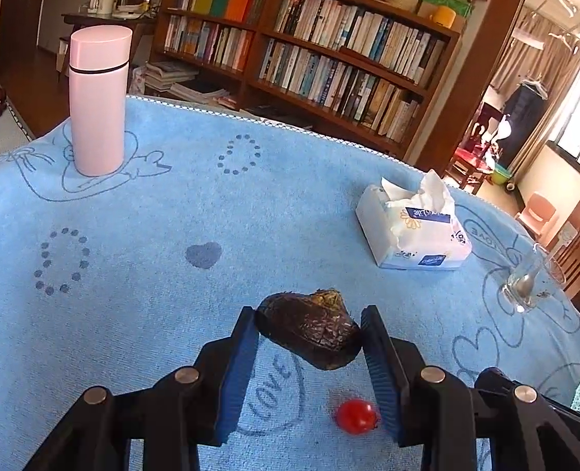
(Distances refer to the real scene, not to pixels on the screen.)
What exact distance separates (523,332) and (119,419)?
1.384 ft

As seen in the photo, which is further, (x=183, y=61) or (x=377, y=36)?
(x=183, y=61)

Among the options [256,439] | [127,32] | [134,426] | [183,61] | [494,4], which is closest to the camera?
[134,426]

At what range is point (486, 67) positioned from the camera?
39.29 inches

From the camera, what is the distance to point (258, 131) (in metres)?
0.41

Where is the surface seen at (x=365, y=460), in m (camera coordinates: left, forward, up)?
(-0.050, 0.177, -0.157)

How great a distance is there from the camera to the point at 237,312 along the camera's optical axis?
0.783 feet

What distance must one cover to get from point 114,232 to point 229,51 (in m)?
1.50

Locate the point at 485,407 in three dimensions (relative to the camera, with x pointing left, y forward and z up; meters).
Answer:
(-0.048, 0.059, -0.043)

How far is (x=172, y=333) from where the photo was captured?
20.9 centimetres

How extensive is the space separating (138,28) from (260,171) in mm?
1769

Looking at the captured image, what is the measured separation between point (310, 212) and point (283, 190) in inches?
1.71

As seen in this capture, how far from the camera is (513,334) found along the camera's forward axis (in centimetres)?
30.0

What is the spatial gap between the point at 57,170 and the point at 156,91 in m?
1.69

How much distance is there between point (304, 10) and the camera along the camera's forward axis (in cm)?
113.7

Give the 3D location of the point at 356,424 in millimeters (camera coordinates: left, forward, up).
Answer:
(-43, 183, -126)

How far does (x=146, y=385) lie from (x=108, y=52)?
273 millimetres

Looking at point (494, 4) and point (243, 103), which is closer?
point (494, 4)

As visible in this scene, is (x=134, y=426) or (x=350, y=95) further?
(x=350, y=95)

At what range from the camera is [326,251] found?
319 millimetres

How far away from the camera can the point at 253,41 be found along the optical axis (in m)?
1.29

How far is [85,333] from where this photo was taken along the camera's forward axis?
0.18 m

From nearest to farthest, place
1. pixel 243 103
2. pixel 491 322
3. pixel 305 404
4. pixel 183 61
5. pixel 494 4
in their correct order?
pixel 305 404 → pixel 491 322 → pixel 494 4 → pixel 243 103 → pixel 183 61
